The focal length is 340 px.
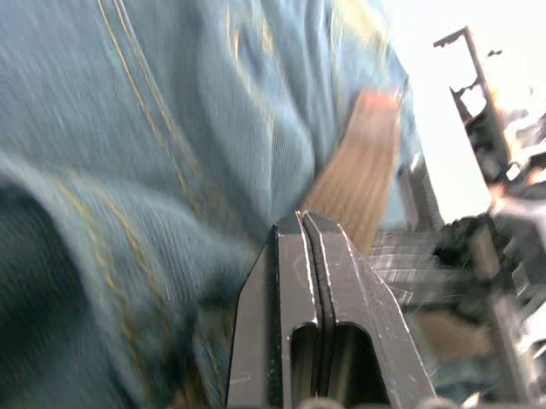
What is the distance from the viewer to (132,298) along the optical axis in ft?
0.219

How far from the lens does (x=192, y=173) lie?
9.9cm

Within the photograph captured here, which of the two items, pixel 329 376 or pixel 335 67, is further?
pixel 335 67

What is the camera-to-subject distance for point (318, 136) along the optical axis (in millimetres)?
157

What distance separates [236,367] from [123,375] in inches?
1.07

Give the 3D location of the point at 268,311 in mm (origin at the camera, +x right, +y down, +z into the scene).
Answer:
(-1, 19, 62)

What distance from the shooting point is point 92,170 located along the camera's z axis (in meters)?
0.079

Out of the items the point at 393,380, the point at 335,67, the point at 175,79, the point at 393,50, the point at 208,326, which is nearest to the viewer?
the point at 393,380

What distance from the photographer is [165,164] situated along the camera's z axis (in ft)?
0.311

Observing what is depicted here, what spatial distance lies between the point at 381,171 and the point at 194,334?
0.105 m

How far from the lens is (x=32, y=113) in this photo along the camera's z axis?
0.245ft

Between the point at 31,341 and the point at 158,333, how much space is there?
23mm

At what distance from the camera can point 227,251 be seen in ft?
0.293

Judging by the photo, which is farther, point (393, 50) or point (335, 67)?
point (393, 50)

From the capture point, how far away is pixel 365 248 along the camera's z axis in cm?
11.7

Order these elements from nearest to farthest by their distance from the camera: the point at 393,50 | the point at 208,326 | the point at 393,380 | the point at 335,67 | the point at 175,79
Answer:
the point at 393,380, the point at 208,326, the point at 175,79, the point at 335,67, the point at 393,50

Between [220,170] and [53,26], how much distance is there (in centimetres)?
5.6

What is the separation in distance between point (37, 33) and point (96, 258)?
6.1cm

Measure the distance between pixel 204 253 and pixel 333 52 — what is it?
6.52 inches

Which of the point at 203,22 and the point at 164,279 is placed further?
the point at 203,22

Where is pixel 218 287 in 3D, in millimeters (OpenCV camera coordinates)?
(-13, 19, 80)

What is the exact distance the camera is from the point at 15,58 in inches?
3.13

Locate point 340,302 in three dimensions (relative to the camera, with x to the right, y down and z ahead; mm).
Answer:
(12, 17, 61)
